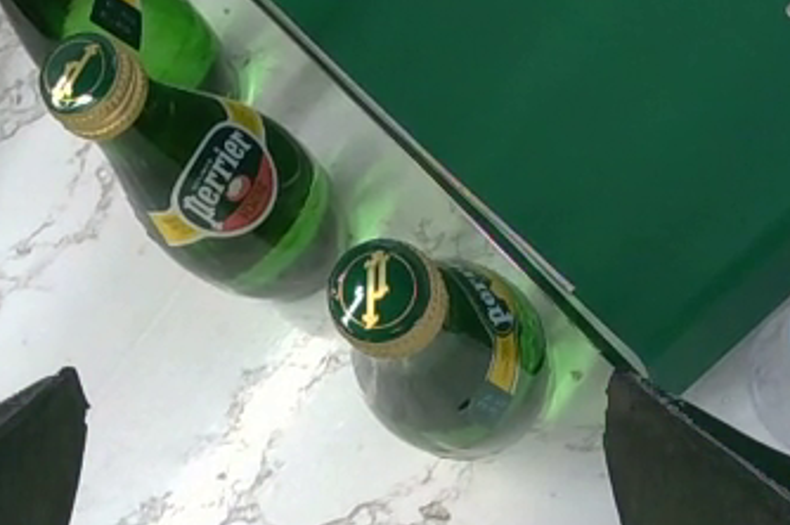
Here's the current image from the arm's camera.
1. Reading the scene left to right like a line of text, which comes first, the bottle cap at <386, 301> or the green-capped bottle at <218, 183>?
the green-capped bottle
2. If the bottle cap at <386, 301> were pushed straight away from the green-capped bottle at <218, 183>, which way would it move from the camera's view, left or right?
right
